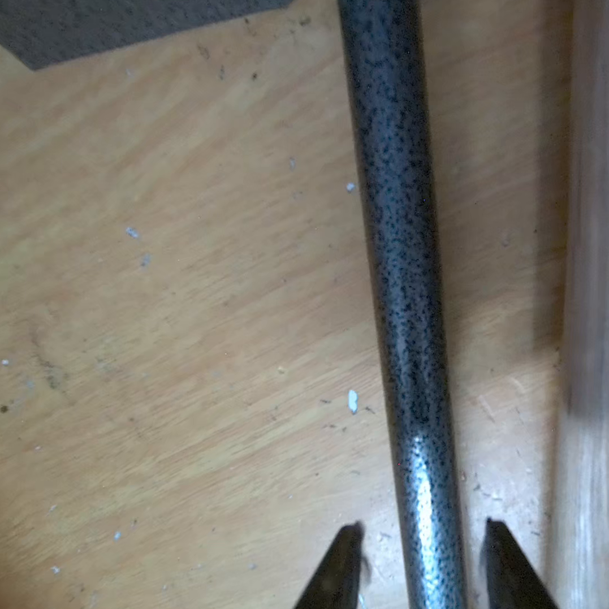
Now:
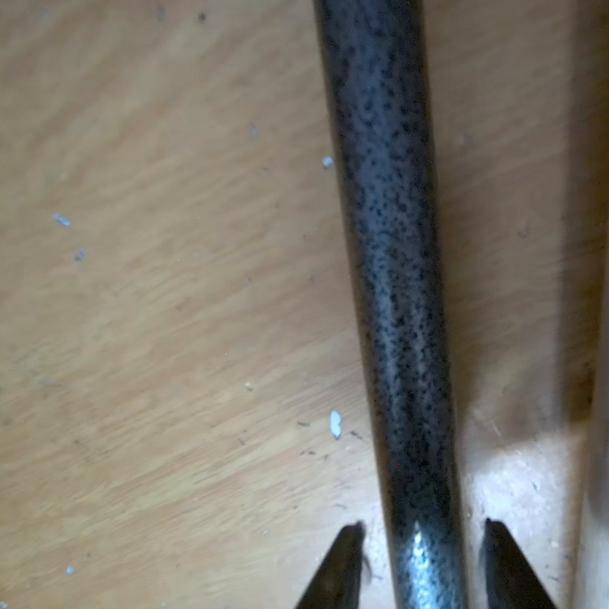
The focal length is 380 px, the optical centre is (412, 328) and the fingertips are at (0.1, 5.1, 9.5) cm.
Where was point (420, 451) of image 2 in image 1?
[423, 410]
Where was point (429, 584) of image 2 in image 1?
[430, 522]
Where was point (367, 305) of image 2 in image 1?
[383, 294]
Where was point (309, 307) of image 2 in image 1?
[332, 303]
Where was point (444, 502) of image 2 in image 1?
[441, 453]
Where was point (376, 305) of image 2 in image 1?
[390, 294]
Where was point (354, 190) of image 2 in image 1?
[374, 209]
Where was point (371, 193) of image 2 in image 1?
[387, 211]
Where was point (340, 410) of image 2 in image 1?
[357, 389]
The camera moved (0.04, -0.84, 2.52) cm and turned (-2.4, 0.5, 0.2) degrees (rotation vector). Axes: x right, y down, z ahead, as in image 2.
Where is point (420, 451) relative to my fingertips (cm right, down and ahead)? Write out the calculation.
In image 1: (423, 410)
Lens distortion: small
Without the rotation = (423, 410) rotated by (2.4, -0.5, -0.2) degrees = (420, 393)
Shift in y = 393 - 451 = -58 px
Pixels from centre = 393 - 328 = 65 px
Depth = (focal length * move down - pixels from centre * move ahead) / shift = (380 * (-0.84) - 65 * 2.52) / (-58) = (-319.2 - 163.8) / (-58) = -483 / (-58) = 8.3 cm
Right of the camera ≈ 0.2 cm
Down from the camera ≈ 2.5 cm
From the fingertips = (right, down, depth) - fingertips = (0.2, 2.5, 8.3) - (0.1, 5.1, 9.5) = (0.1, -2.6, -1.2) cm
Between the fingers? no
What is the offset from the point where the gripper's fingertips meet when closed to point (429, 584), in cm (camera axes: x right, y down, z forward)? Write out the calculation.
In image 1: (430, 522)
Lens distortion: small
Without the rotation = (430, 522) rotated by (2.4, -0.5, -0.2) degrees = (427, 502)
Shift in y = 502 - 584 = -82 px
Pixels from centre = 502 - 328 = 174 px
Depth = (focal length * move down - pixels from centre * move ahead) / shift = (380 * (-0.84) - 174 * 2.52) / (-82) = (-319.2 - 438.48) / (-82) = -757.68 / (-82) = 9.2 cm
Right of the camera ≈ 0.4 cm
Down from the camera ≈ 5.8 cm
From the fingertips = (right, down, depth) - fingertips = (0.4, 5.8, 9.2) - (0.1, 5.1, 9.5) = (0.3, 0.7, -0.3) cm
Between the fingers? yes
